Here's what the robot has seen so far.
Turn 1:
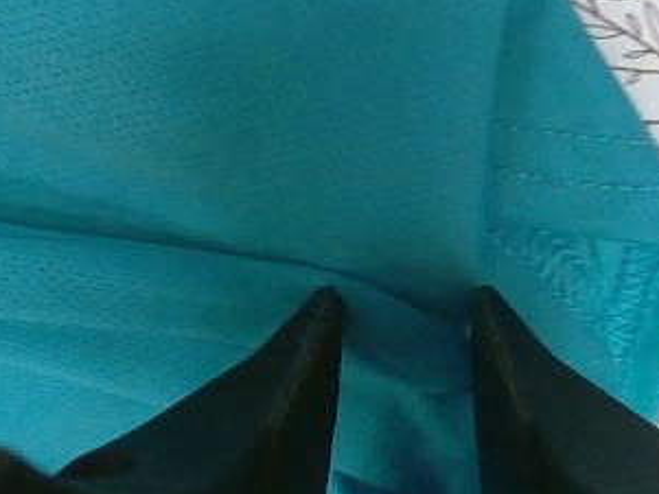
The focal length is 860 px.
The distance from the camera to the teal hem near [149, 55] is 13.0 centimetres.
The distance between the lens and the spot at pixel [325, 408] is 11.9 centimetres.
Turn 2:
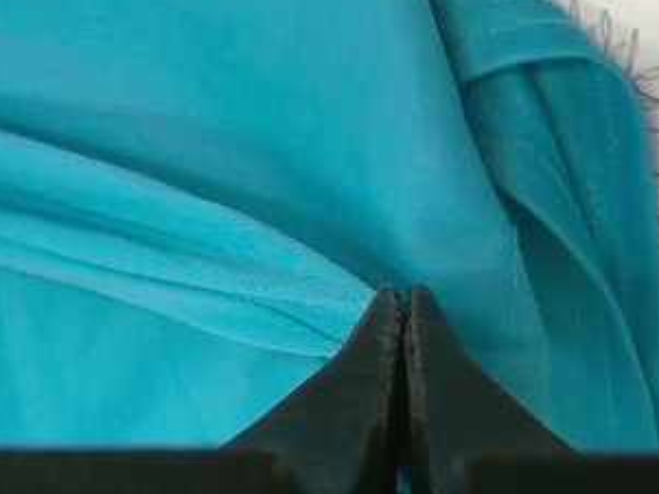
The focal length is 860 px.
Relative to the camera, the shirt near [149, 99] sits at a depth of 24.6 centimetres.
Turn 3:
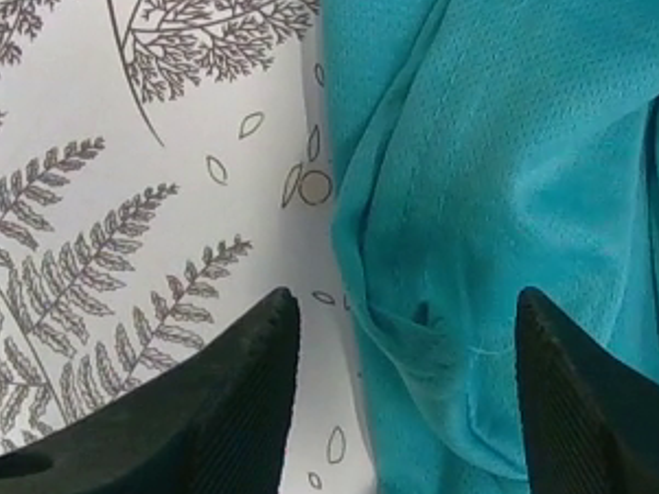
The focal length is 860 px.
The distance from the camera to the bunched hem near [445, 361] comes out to 16.1 centimetres.
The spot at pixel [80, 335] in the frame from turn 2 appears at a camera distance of 28.9 centimetres.
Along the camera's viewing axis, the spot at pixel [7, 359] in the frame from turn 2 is 30.9 centimetres out.
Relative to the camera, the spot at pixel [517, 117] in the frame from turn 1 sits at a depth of 13.8 centimetres.
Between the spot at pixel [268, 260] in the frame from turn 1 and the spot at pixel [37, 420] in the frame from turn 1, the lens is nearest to the spot at pixel [268, 260] in the frame from turn 1.
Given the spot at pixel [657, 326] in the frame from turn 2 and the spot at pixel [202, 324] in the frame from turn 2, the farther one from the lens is the spot at pixel [202, 324] in the frame from turn 2.
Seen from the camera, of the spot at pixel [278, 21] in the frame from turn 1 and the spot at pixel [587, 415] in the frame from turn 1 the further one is the spot at pixel [278, 21] in the frame from turn 1.
